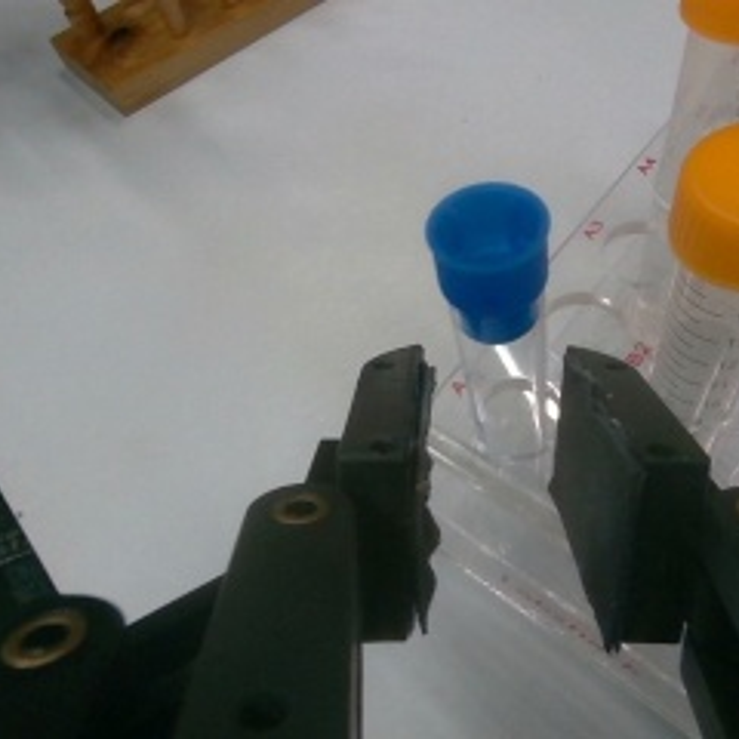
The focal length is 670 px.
Q1. Left or right: which direction should I push the blue cap at (488, 223) to widen its gap from the photo's centre line?
A1. right

Q2. Gust hitting the blue cap at (488, 223) on its outward-facing side: would it move left or right in the photo?
A2. left

